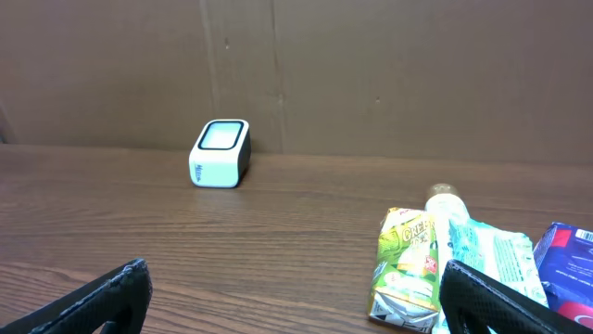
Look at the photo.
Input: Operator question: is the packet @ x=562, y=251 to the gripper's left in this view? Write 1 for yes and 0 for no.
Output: 0
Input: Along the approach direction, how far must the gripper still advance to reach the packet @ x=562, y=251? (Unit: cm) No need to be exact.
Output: 15 cm
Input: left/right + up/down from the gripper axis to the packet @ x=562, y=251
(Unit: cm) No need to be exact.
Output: right by 25 cm / down by 12 cm
